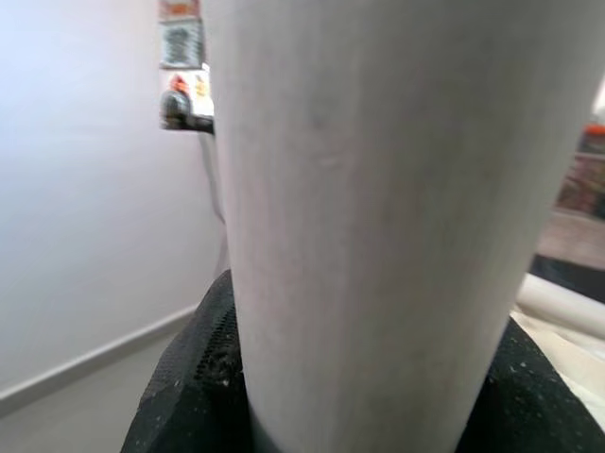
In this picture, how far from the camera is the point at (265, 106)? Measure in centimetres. 5 centimetres
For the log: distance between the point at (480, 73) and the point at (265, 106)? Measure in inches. 1 inch
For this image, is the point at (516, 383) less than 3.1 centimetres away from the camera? no
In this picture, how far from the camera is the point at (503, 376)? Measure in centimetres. 6 centimetres
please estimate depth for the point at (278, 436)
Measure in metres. 0.06 metres
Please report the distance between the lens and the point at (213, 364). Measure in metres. 0.06 metres
